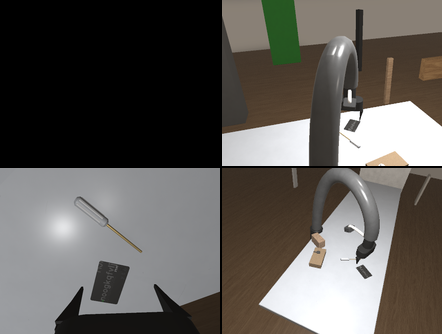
- What is the Euclidean distance between the card at pixel (109, 282) and the point at (213, 184)? Answer in a sentence.
- The direct distance between the card at pixel (109, 282) and the point at (213, 184) works out to 21.6 cm.
- What is the Euclidean distance between the point at (198, 226) and the screwdriver at pixel (97, 217)? Answer in a sentence.
- The direct distance between the point at (198, 226) and the screwdriver at pixel (97, 217) works out to 15.8 cm.
- What is the Euclidean distance between the point at (191, 240) and the point at (185, 269)? Answer in a sentence.
- The direct distance between the point at (191, 240) and the point at (185, 269) works out to 5.4 cm.
- What is the Euclidean distance between the point at (70, 192) and the point at (201, 201)? Answer in a sentence.
- The direct distance between the point at (70, 192) and the point at (201, 201) works out to 18.7 cm.
- Say whether the screwdriver at pixel (97, 217) is located less than 12 cm from the camera that shot this.
- no
- Camera-to-point at (191, 240) range? Answer in a sentence.
- The range from the camera to the point at (191, 240) is 21.0 cm.
